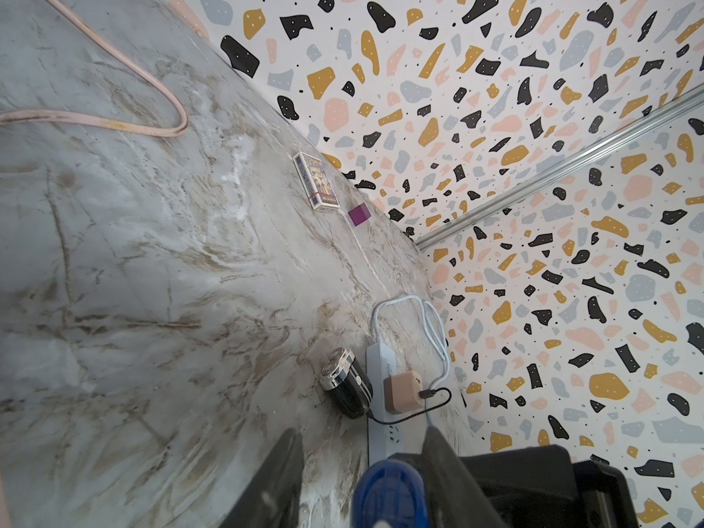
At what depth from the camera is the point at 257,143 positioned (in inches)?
16.49

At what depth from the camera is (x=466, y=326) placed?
31.74 inches

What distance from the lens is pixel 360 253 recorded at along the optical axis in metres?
0.553

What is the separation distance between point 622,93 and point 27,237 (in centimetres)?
95.8

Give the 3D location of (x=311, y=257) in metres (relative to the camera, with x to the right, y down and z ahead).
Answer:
(-0.056, -0.007, 0.417)

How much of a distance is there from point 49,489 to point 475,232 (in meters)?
0.915

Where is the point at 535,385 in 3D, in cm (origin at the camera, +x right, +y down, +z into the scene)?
(43.7, 27.2, 67.7)

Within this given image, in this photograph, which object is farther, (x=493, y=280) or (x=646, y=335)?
(x=493, y=280)

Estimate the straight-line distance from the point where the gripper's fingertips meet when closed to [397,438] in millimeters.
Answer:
312

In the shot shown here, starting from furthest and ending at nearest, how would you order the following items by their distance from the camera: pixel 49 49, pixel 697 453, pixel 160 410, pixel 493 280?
pixel 493 280 → pixel 697 453 → pixel 49 49 → pixel 160 410

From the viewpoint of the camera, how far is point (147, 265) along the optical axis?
0.233 m

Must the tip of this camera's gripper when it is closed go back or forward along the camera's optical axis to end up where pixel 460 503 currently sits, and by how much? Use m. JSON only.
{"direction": "back", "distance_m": 0.033}

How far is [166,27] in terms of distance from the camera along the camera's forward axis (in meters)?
0.361

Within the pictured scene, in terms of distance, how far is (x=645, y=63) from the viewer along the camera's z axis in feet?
1.909

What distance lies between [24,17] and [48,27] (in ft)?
0.043

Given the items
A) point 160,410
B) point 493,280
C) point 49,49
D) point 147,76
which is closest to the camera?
point 160,410

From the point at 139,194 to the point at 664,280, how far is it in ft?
3.045

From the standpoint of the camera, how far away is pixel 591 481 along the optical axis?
0.423ft

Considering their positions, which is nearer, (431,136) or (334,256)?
(334,256)

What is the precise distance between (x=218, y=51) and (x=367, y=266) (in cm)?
38.9

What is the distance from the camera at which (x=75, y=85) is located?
24.5 cm

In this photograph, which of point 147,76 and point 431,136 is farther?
point 431,136

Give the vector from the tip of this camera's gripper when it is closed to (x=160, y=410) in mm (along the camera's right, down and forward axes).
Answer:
(-132, 38, 107)

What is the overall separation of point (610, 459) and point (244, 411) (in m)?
0.744

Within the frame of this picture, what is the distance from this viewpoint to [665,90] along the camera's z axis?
2.096ft

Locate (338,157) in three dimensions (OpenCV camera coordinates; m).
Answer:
(-0.028, -0.214, 0.650)

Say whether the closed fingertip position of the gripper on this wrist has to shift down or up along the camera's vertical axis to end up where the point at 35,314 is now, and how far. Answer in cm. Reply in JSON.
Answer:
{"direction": "up", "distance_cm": 2.7}
